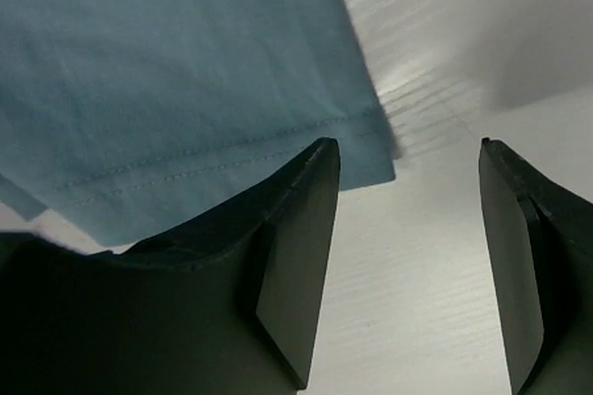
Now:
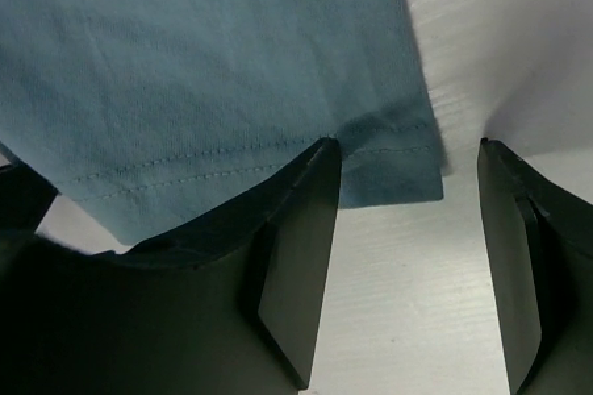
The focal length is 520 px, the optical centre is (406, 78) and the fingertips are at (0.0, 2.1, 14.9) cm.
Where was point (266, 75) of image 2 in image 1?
[225, 79]
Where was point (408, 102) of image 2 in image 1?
[354, 92]
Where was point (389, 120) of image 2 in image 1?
[339, 111]
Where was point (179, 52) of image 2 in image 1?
[144, 64]
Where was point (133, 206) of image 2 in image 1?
[109, 209]
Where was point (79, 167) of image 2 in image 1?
[57, 177]
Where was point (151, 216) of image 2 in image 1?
[127, 218]
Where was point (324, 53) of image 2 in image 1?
[275, 54]
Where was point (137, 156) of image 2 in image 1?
[110, 162]
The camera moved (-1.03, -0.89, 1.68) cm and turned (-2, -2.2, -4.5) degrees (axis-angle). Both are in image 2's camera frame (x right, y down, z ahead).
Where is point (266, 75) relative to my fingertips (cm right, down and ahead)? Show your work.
In image 1: (225, 79)
Lens distortion: small
Corrected for the turn = (225, 79) rotated by (2, 2.2, 4.5) degrees = (248, 48)
Parallax in y = 48 - 75 = -27 px
Pixels from centre = 48 - 78 = -30 px
Depth = (focal length * move down - pixels from centre * move ahead) / parallax = (520 * (-0.89) - (-30) * 1.68) / (-27) = (-462.8 - (-50.4)) / (-27) = -412.4 / (-27) = 15.3 cm
Right of the camera = (x - centre x) * depth / focal length = (266 - 406) * 15.3 / 520 = -4.1 cm
Down from the camera = (y - centre y) * depth / focal length = (75 - 78) * 15.3 / 520 = -0.1 cm
Offset = (right, down, depth) - fingertips = (-4.1, -0.1, 15.3) - (0.0, 2.1, 14.9) = (-4.1, -2.2, 0.4) cm
Between the fingers? no
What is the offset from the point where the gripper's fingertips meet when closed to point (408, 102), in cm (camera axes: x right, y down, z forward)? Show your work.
In image 1: (354, 92)
Lens distortion: small
Corrected for the turn = (354, 92) rotated by (2, 2.2, 4.5) degrees = (374, 71)
Parallax in x = 374 - 408 = -34 px
Pixels from centre = 374 - 406 = -32 px
Depth = (focal length * move right - pixels from centre * move ahead) / parallax = (520 * (-1.03) - (-32) * 1.68) / (-34) = (-535.6 - (-53.76)) / (-34) = -481.84 / (-34) = 14.2 cm
Right of the camera = (x - centre x) * depth / focal length = (408 - 406) * 14.2 / 520 = 0.1 cm
Down from the camera = (y - centre y) * depth / focal length = (102 - 78) * 14.2 / 520 = 0.7 cm
Offset = (right, down, depth) - fingertips = (0.1, 0.7, 14.2) - (0.0, 2.1, 14.9) = (0.1, -1.4, -0.7) cm
Between the fingers? maybe
